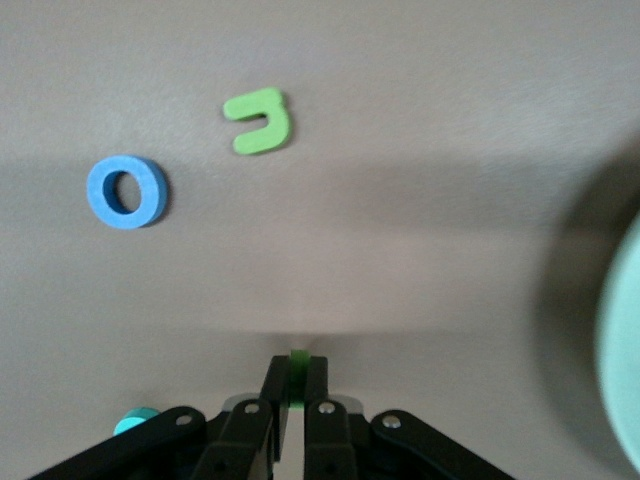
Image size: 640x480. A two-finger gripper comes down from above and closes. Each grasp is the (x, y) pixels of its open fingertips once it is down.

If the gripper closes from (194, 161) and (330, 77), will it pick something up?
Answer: Yes

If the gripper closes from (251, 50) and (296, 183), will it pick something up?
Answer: Yes

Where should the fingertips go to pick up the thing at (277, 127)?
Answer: [[208, 138], [316, 108]]

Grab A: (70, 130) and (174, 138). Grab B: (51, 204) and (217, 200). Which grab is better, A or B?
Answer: B

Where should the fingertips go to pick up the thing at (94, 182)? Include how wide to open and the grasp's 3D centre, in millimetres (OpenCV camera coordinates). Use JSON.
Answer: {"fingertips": [[119, 130], [143, 250]], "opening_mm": 53, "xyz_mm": [-84, -23, 170]}

